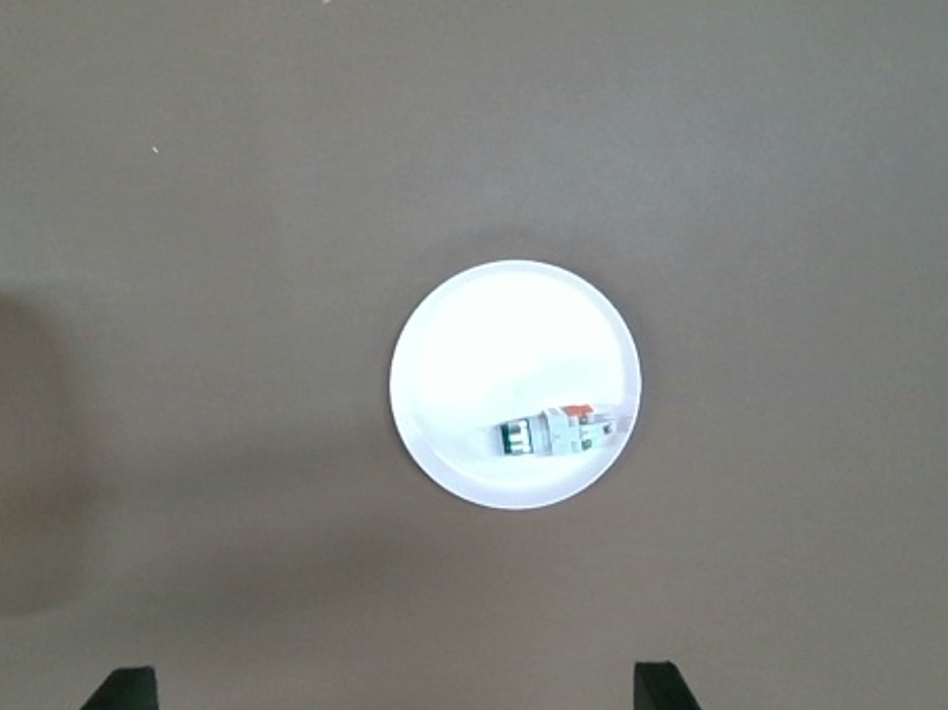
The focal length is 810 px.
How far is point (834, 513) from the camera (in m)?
0.616
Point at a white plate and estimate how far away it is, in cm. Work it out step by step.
Location: (513, 340)
Edge pixels: (475, 502), (553, 267)
Apparent size = sqrt((553 - 475)^2 + (502 - 267)^2) = 248 px
True size: about 18.5 cm
Depth = focal length * true size / apparent size = 810 * 18.5 / 248 = 60.4 cm
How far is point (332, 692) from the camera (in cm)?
64.3
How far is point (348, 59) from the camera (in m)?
0.587
